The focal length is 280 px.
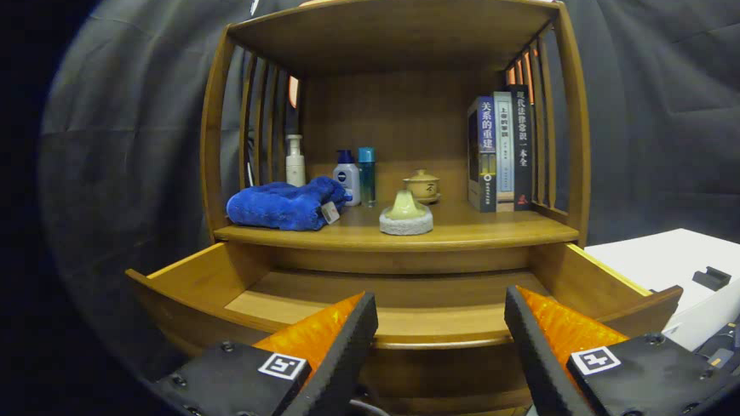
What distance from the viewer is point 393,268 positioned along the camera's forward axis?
18.96 inches

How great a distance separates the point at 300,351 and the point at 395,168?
0.622m

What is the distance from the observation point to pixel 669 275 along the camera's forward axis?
292 mm

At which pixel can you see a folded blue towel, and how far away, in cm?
(284, 204), 41.1 cm

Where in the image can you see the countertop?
[467,230]

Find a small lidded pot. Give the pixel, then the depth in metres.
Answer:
[423,185], 0.591 metres

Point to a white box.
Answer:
(689, 275)

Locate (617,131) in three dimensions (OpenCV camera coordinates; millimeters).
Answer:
(963, -339, 738)

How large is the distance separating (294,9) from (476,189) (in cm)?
51.4

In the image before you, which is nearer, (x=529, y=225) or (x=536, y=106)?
(x=529, y=225)

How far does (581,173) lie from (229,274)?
537 millimetres

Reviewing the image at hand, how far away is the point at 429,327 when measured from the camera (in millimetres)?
318

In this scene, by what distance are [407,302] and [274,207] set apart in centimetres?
25.4

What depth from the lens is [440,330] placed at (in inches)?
12.12

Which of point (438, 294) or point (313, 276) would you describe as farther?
point (313, 276)

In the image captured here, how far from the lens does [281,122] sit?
0.605 metres

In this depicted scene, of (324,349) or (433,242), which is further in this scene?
(433,242)

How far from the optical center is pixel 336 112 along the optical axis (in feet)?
2.251

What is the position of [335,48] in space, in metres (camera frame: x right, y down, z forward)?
(-0.092, -0.363, 0.482)

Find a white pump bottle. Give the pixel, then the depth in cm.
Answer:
(295, 162), 62.8 cm

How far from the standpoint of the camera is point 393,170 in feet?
2.253

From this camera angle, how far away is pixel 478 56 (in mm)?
493
